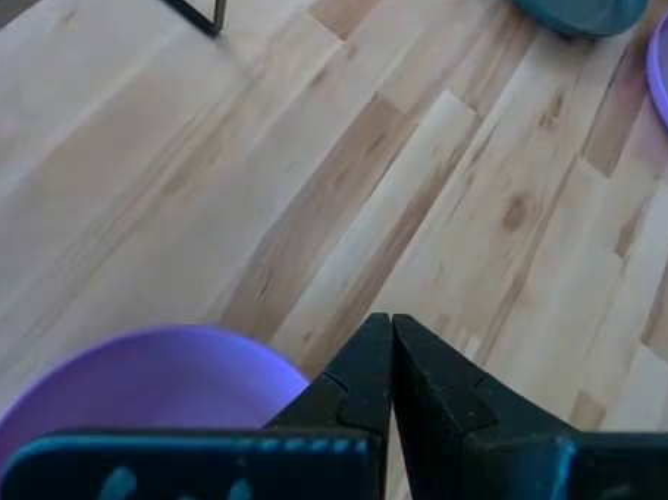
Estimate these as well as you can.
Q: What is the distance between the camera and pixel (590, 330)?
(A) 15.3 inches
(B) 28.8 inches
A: (A) 15.3 inches
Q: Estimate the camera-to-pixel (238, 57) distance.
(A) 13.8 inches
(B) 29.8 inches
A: (A) 13.8 inches
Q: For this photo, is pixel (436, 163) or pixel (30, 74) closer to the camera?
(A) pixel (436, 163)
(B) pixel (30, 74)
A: (B) pixel (30, 74)
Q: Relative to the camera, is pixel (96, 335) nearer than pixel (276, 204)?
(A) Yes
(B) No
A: (A) Yes
